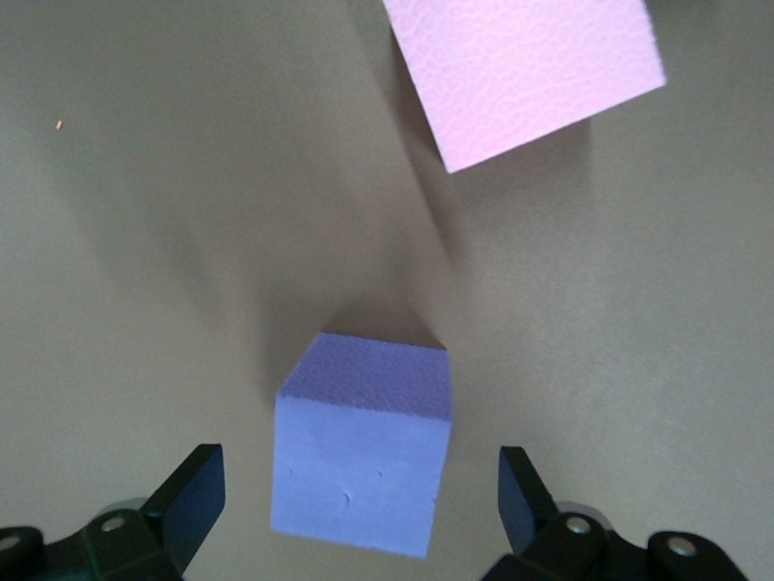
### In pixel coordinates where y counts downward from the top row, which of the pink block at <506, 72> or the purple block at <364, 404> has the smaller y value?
the pink block

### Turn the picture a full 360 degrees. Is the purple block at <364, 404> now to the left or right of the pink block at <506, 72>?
left

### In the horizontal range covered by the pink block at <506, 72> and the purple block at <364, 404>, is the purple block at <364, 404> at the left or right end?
left

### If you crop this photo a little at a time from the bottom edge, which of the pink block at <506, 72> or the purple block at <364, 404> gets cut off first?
the purple block

